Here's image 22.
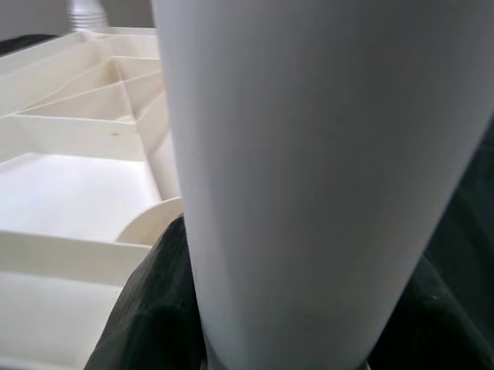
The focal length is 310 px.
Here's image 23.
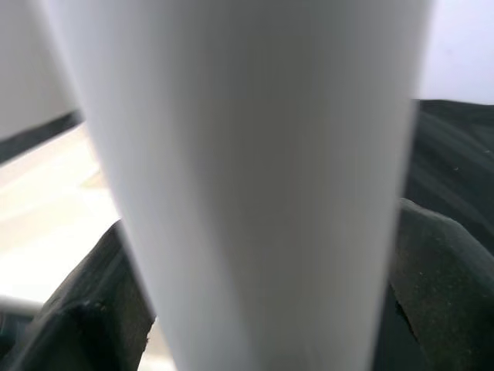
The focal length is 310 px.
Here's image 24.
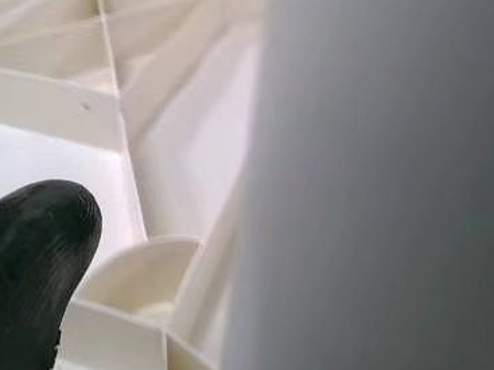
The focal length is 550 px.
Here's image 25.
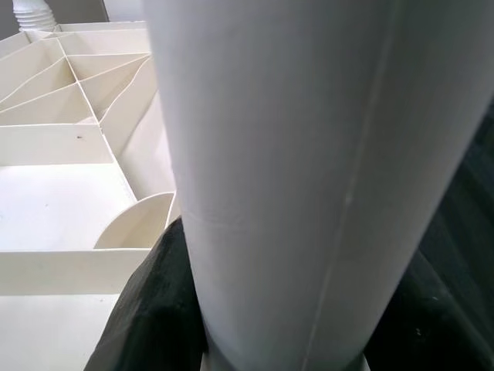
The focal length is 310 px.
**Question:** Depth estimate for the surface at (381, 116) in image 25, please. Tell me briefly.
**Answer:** Depth: 0.043 m.

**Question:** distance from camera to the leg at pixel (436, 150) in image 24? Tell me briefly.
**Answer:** 0.051 m.

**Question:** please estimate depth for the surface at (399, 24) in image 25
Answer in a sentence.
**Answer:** I'd say 0.038 m.

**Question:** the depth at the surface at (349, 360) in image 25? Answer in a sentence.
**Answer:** It's roughly 0.060 m from the lens.

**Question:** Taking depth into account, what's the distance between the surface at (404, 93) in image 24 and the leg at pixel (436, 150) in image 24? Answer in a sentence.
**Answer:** That's roughly 0.006 m.

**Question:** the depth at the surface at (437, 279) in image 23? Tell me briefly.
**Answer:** Looks like 0.066 m.

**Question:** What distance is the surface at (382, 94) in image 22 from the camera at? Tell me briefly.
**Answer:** Depth: 0.042 m.

